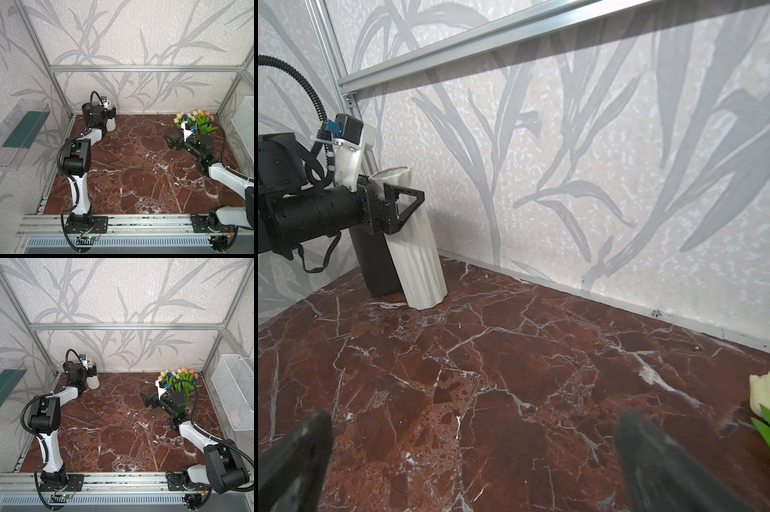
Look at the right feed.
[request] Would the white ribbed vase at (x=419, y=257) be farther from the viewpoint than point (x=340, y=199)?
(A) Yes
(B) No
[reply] A
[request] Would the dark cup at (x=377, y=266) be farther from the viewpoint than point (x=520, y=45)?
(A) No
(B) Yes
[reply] B
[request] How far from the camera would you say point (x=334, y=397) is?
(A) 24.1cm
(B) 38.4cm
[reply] B
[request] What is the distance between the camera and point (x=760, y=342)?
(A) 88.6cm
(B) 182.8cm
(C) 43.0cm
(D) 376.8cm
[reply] C
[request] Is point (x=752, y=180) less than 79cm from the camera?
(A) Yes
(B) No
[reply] A
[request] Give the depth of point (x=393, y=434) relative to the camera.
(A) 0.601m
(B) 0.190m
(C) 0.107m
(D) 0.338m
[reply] D
